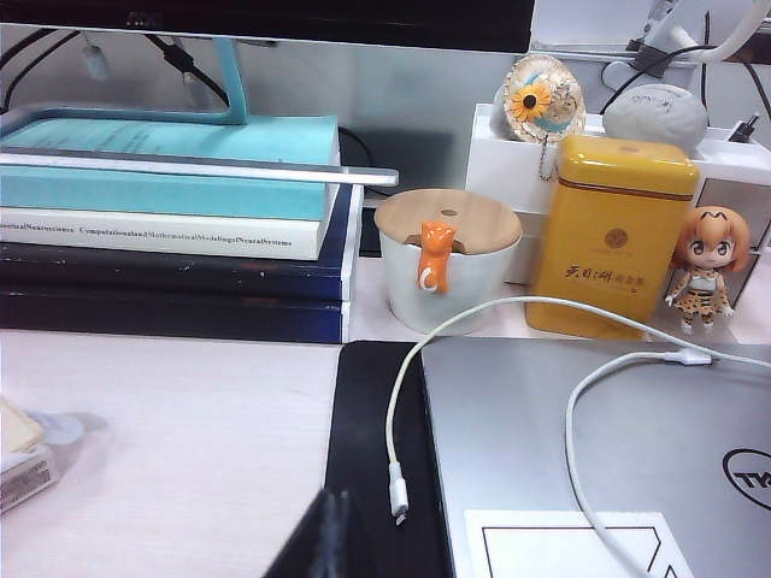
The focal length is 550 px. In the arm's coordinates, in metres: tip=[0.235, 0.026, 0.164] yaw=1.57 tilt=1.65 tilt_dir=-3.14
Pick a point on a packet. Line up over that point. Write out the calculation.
Packet: pixel (24, 464)
Going straight down, the gripper lands: below the image
Offset right in the image: about -0.154 m
Offset up in the image: about 0.115 m
Image right, in the arm's axes = (cos(yaw), sin(yaw)) = (cos(1.57), sin(1.57)) = (0.001, 1.000)
Image up, in the arm's axes = (-sin(yaw), cos(yaw)) = (-1.000, 0.001)
Move = offset right * image right + offset up * image up = -0.154 * (0.001, 1.000) + 0.115 * (-1.000, 0.001) = (-0.115, -0.154) m
Target = tip + move = (0.235, 0.026) + (-0.115, -0.154) = (0.120, -0.128) m
Distance to move = sqrt((-0.115)^2 + (-0.154)^2) = 0.192 m
Lined up before the move (within 0.02 m)? 0.192 >= 0.02, so no
